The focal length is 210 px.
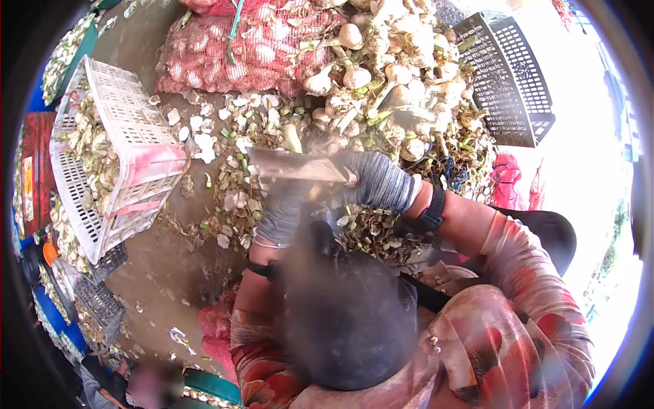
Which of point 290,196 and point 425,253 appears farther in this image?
point 425,253

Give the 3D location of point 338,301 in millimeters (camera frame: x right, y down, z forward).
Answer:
(9, 81, 172)

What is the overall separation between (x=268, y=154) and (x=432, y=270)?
1.120ft

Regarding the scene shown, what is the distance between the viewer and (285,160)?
0.234 m

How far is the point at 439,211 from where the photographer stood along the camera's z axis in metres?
0.267

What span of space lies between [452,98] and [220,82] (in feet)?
1.684

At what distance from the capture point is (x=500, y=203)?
612 mm

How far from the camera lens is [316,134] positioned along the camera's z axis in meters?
0.507

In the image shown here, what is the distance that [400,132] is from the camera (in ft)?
1.401

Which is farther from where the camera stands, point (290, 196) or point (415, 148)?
point (415, 148)

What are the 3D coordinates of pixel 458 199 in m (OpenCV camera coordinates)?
(0.189, -0.013, 0.263)

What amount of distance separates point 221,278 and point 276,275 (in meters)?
0.420

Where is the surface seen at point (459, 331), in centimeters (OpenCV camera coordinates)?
(13.0, 12.2, 15.1)

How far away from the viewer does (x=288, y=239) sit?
0.317 m

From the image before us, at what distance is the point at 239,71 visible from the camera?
33.1 cm

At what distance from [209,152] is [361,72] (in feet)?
1.389

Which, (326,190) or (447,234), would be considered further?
(326,190)

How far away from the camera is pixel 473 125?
480 millimetres

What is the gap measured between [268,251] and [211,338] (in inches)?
16.51

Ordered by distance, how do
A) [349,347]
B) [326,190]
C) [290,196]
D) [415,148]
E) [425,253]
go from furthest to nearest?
[425,253] > [415,148] > [326,190] > [290,196] > [349,347]

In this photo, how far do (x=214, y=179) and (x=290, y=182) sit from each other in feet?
1.064

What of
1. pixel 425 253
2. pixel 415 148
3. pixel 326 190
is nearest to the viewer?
pixel 326 190

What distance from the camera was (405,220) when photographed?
1.004 ft
